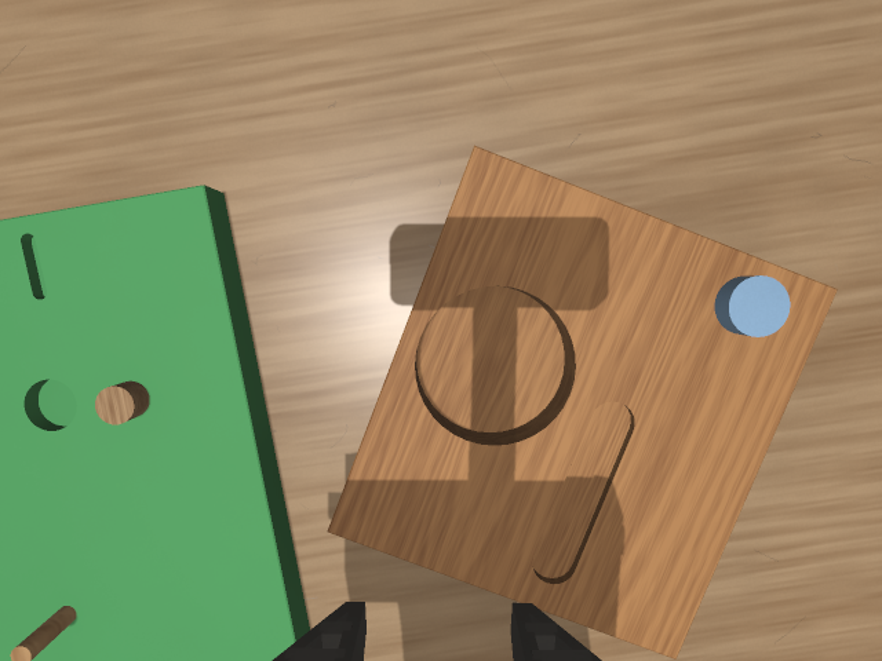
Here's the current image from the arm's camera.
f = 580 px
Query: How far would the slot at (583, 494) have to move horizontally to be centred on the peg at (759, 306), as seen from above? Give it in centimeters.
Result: 8.1
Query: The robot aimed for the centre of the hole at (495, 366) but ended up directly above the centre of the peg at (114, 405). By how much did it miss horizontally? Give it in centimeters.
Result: 12.7
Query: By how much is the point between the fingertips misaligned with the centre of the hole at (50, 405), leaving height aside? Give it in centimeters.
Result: 13.8
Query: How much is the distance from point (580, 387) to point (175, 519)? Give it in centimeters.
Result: 15.0
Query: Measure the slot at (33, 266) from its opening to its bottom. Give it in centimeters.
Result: 0.5
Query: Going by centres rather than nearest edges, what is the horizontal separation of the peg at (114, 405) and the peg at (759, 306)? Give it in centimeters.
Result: 21.0
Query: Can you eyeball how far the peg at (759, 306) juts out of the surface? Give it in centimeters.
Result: 0.9
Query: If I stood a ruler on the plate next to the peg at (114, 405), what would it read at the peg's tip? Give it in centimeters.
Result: 1.1
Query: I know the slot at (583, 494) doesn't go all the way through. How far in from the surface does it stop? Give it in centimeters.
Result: 0.4
